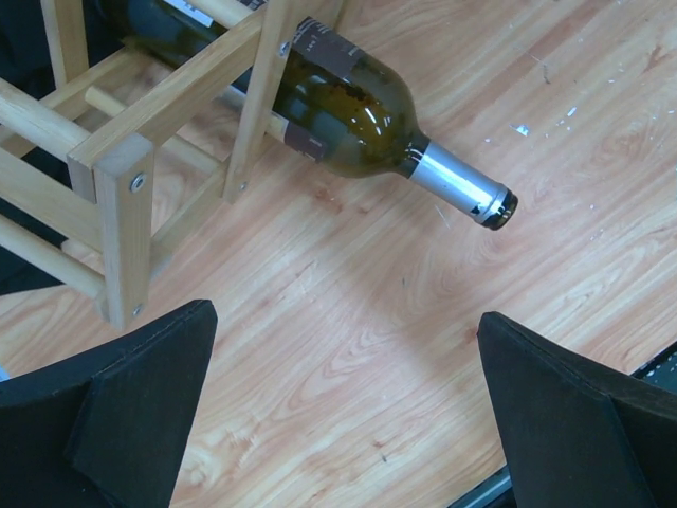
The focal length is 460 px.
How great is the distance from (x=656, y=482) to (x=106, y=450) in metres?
0.092

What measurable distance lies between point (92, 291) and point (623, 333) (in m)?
0.401

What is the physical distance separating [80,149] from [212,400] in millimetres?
315

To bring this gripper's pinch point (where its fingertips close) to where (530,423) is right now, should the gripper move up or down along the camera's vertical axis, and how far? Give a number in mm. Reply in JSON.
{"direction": "down", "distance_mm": 20}

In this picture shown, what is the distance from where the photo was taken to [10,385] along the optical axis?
78mm

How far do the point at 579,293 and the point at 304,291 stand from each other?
9.19 inches

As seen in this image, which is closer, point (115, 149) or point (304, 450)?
point (115, 149)

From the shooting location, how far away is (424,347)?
1.290ft

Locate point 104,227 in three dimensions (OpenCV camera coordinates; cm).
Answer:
(-8.3, -1.0, 16.3)

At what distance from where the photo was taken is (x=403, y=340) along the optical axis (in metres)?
0.393

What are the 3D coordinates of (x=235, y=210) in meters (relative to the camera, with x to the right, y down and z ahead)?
(-0.087, -0.037, 0.386)

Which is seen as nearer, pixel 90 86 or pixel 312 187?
pixel 90 86

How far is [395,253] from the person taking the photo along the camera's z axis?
0.384m

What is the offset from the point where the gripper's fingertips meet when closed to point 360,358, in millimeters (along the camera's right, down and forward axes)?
(17, 71, 248)

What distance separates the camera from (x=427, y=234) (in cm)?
38.1

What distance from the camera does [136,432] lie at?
0.098 metres

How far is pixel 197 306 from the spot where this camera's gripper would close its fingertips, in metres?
0.046

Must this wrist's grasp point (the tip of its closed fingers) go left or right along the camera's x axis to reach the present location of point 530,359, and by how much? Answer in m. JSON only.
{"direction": "right", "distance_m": 0.042}

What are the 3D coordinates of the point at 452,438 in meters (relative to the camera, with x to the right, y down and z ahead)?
(0.101, 0.165, 0.402)

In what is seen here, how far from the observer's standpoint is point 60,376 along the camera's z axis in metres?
0.086

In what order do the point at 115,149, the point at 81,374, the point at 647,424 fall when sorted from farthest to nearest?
1. the point at 115,149
2. the point at 81,374
3. the point at 647,424

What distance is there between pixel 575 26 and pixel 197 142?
31.7 cm

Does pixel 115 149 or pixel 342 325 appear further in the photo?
pixel 342 325

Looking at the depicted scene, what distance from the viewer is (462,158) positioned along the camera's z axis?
0.372 meters

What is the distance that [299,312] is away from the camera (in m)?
0.394

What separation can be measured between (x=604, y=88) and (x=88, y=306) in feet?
1.542

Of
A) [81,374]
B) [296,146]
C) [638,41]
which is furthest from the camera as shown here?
[638,41]
